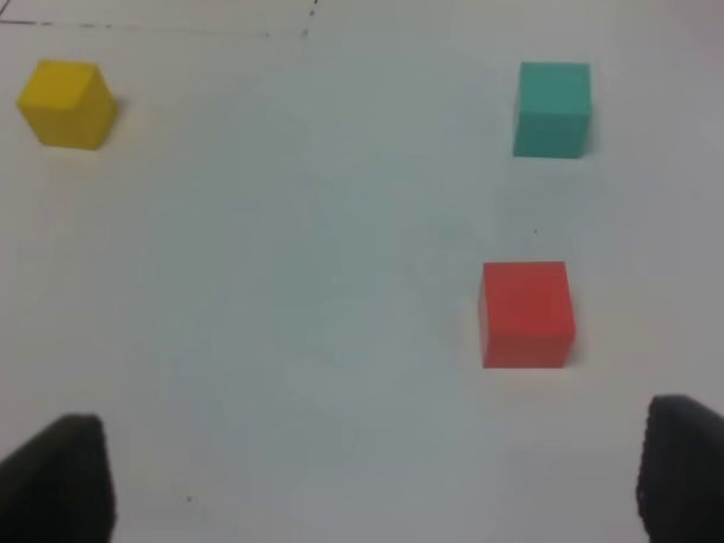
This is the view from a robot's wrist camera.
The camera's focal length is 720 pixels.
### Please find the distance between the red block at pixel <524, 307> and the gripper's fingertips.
Approximately 251 millimeters.

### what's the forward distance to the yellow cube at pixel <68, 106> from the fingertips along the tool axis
Approximately 362 millimeters.

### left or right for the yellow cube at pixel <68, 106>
Left.

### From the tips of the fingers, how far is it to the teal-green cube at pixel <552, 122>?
Approximately 352 millimeters.

